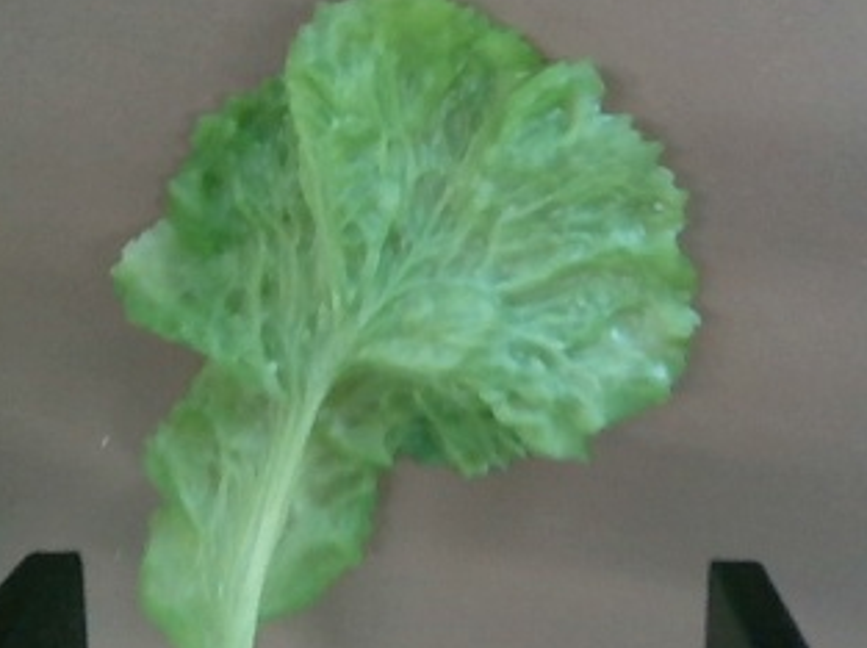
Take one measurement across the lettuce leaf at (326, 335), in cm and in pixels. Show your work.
Real size ≈ 13.4 cm
Edge pixels: (150, 477), (606, 111)
Apparent size = sqrt((606 - 150)^2 + (477 - 111)^2) = 585 px
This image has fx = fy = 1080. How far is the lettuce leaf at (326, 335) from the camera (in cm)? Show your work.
Depth = focal length * real size / apparent size = 1080 * 13.4 / 585 = 24.7 cm
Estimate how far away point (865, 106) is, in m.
0.23
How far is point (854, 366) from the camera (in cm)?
24.3
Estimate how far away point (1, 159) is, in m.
0.25
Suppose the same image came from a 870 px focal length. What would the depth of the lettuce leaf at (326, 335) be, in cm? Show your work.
Depth = focal length * real size / apparent size = 870 * 13.4 / 585 = 19.9 cm
